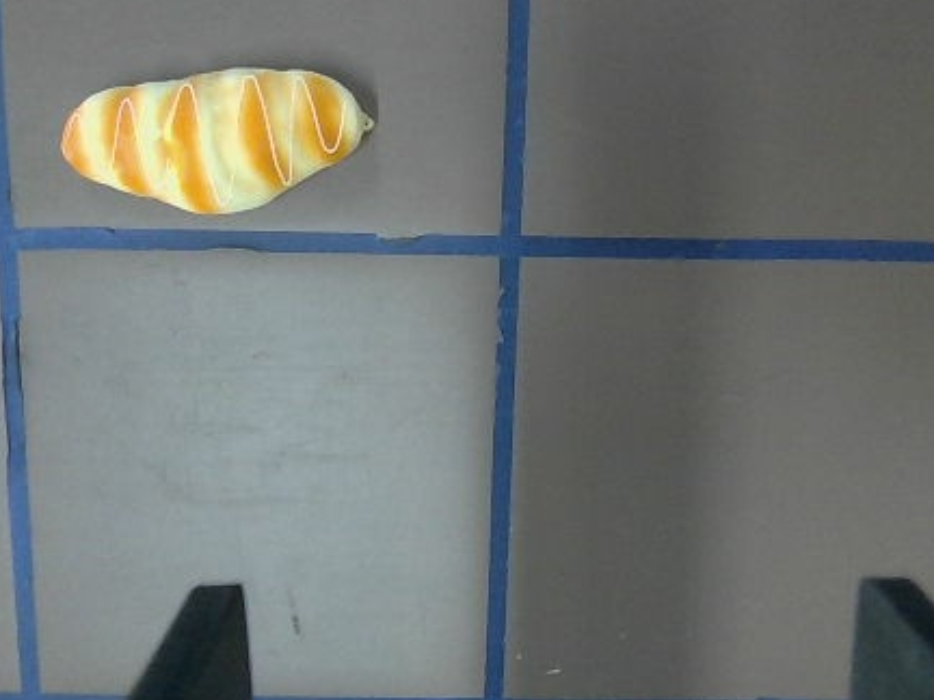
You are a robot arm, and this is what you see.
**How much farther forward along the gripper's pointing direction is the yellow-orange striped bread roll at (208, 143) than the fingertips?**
294 mm

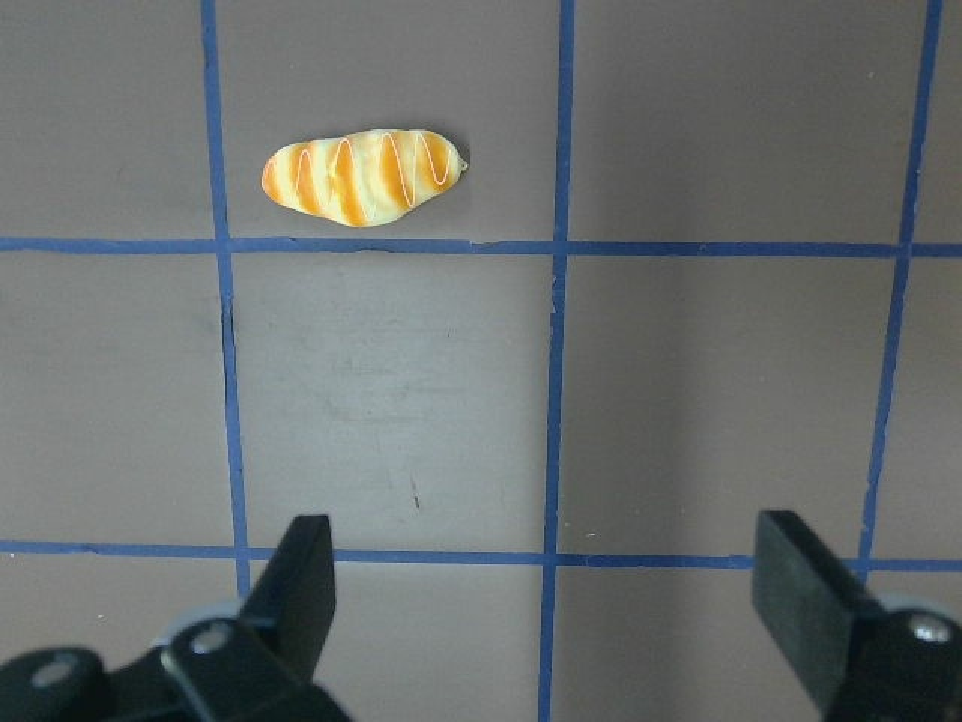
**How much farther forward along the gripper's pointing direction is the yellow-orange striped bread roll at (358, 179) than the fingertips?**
318 mm

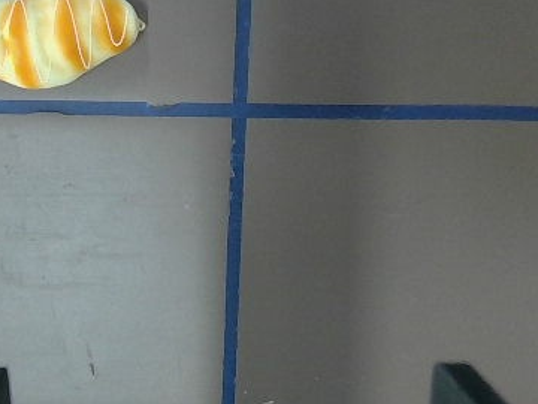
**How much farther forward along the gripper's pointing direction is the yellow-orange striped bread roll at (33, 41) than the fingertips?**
301 mm

